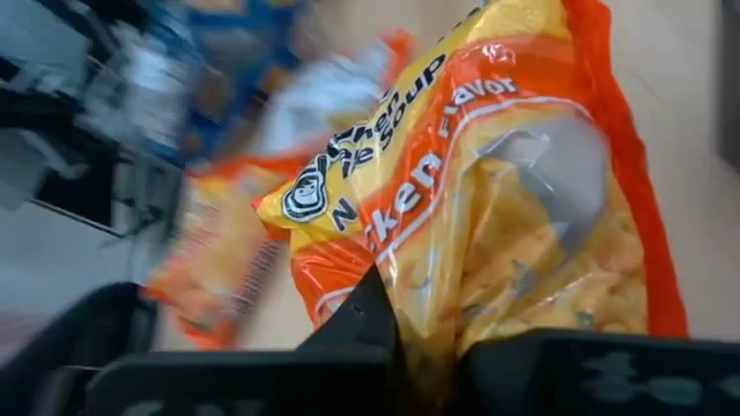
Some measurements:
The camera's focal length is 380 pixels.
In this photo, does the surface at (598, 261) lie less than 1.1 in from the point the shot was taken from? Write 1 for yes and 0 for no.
0

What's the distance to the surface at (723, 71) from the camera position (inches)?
7 in

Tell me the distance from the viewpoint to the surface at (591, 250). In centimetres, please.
7 cm

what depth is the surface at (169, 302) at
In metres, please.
0.29 m

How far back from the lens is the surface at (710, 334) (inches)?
5 in

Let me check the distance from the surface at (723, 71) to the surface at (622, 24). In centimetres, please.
6 cm

